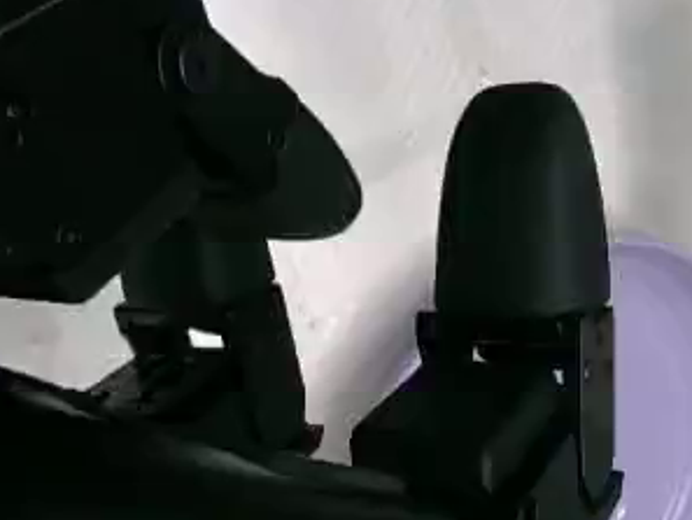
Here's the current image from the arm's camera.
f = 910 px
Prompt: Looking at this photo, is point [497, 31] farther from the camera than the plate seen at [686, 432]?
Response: no

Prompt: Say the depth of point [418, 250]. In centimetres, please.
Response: Maybe 32 cm.

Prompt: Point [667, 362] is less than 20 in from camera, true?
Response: yes

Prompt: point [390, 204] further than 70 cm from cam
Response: no

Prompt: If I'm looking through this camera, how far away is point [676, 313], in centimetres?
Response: Around 37 cm.

